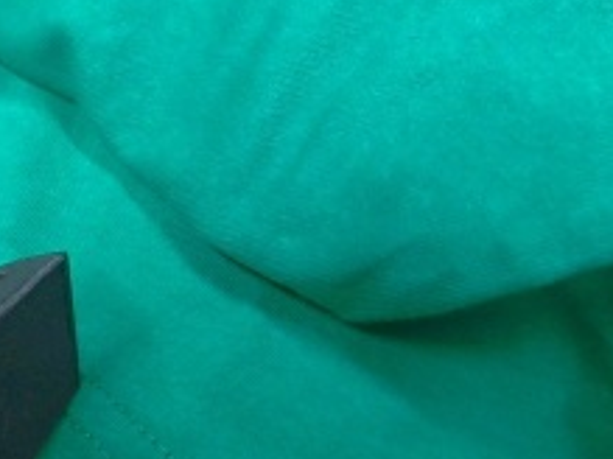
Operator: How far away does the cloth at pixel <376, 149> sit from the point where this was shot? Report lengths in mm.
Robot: Roughly 91 millimeters.
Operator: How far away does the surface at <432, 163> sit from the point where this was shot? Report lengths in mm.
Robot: Roughly 97 millimeters.
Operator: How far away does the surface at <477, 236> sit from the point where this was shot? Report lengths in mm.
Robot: Roughly 81 millimeters.
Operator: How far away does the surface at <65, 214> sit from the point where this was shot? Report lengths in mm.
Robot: Roughly 97 millimeters.
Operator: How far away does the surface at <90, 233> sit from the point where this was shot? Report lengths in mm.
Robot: Roughly 96 millimeters.
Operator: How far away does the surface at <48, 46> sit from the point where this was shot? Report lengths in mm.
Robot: Roughly 102 millimeters.
